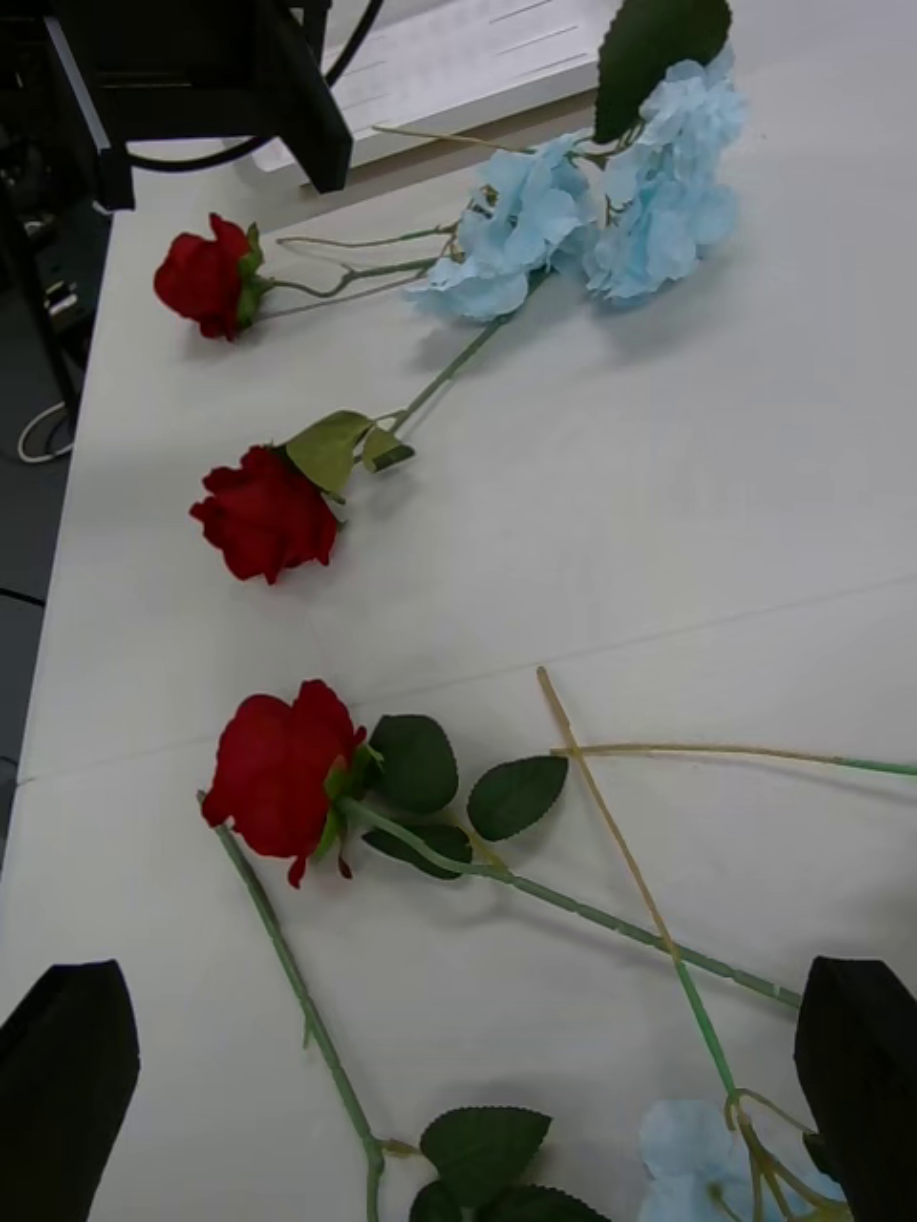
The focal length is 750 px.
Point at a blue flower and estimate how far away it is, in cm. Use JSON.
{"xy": [520, 214], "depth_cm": 48.1}
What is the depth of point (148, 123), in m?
0.255
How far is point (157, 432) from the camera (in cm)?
57.0
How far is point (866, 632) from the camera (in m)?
0.357
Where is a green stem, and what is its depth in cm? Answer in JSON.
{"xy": [373, 1152], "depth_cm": 31.2}
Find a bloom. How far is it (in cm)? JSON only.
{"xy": [272, 770], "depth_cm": 33.8}
